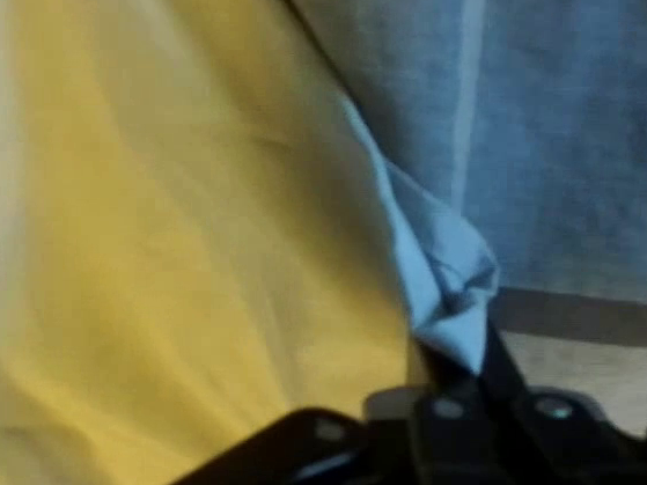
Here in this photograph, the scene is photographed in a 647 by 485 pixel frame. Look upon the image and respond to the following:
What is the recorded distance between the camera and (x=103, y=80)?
219 millimetres

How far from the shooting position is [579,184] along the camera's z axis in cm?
19.1

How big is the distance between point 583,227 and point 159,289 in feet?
0.38

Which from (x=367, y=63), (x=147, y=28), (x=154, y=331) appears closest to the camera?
(x=367, y=63)

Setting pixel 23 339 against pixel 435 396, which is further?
pixel 23 339

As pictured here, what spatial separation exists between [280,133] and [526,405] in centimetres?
9.8

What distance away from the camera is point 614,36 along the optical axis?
7.27 inches

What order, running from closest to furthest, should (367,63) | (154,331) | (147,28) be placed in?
(367,63) → (147,28) → (154,331)

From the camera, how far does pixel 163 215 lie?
9.06 inches

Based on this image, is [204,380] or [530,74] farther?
[204,380]

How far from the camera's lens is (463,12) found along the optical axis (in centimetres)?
17.9

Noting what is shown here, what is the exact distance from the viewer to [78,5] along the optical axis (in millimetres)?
211

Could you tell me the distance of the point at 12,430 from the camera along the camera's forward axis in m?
0.26

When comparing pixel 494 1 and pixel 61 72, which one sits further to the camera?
pixel 61 72

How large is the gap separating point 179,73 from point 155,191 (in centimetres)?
3.4

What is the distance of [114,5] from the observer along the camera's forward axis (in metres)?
0.21

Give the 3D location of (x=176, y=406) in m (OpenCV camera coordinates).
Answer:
(-0.044, 0.049, 0.251)

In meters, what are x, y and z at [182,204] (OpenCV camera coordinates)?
(-0.038, -0.010, 0.226)

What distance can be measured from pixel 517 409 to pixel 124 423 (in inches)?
6.32

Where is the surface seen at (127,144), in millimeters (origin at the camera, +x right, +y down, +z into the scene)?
(-52, -26, 225)

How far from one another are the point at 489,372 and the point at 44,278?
15.1 centimetres

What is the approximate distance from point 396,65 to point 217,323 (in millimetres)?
93

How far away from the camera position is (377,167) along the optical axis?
7.01 inches
